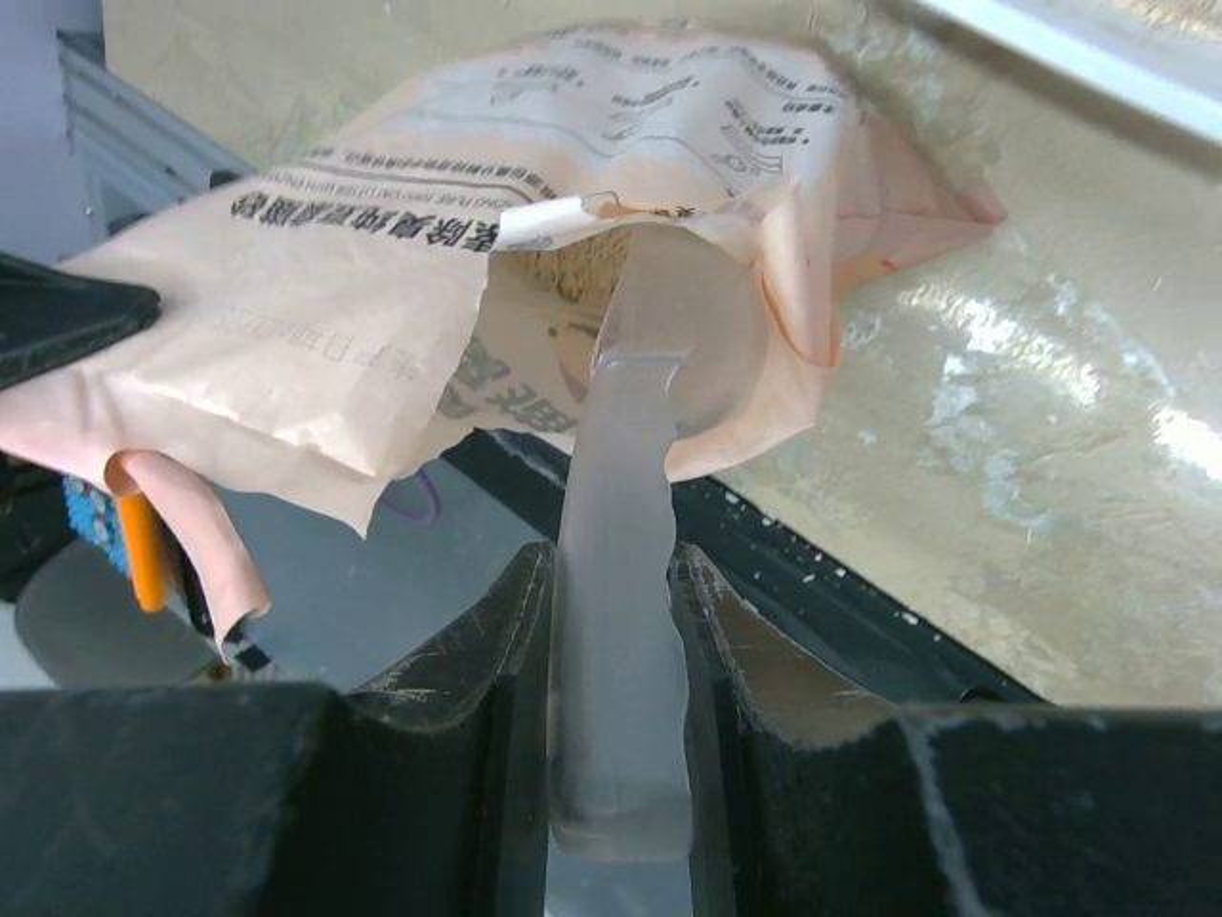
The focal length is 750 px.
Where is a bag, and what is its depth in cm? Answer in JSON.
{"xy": [379, 297], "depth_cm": 19.1}
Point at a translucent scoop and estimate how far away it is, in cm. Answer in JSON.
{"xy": [684, 329], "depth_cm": 17.8}
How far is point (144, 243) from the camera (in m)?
0.222
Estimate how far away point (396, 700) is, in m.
0.074
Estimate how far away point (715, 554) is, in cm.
44.5
